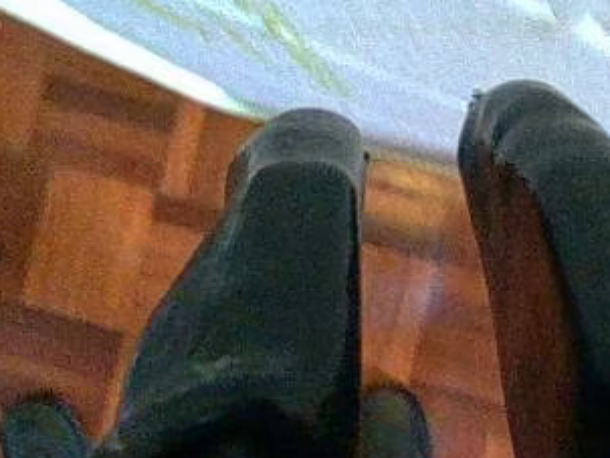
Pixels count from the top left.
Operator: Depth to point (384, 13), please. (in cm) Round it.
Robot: The depth is 21 cm.
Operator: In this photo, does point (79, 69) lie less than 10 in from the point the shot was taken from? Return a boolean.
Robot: false
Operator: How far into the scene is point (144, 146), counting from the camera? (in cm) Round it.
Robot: Roughly 72 cm from the viewpoint.
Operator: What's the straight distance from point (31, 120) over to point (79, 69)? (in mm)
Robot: Around 62 mm.
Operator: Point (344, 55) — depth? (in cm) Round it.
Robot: Maybe 28 cm.
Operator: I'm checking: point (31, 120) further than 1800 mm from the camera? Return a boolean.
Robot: false
